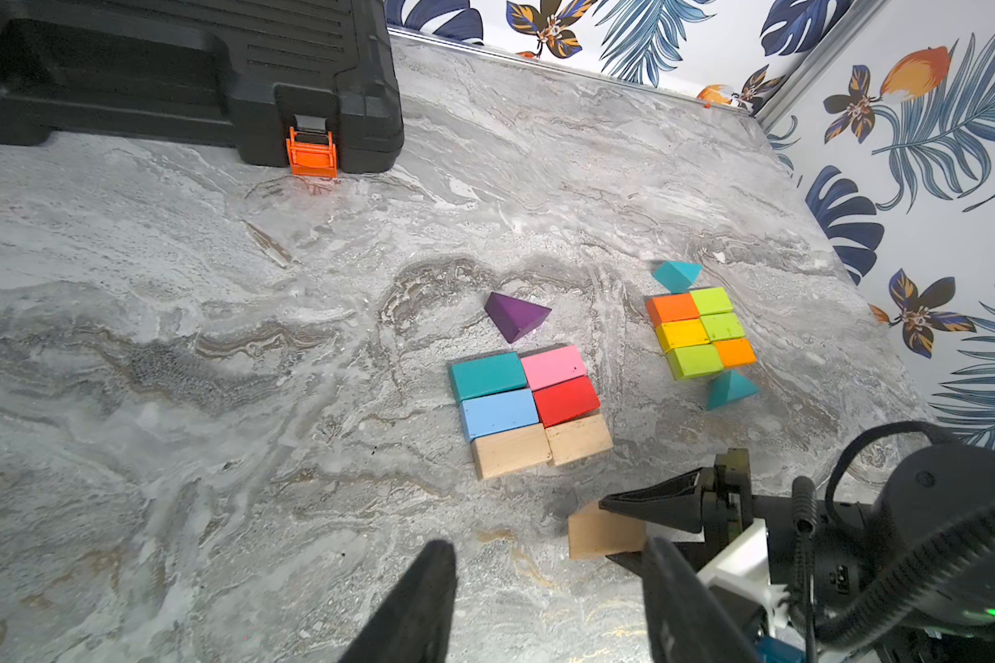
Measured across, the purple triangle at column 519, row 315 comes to 0.050 metres.
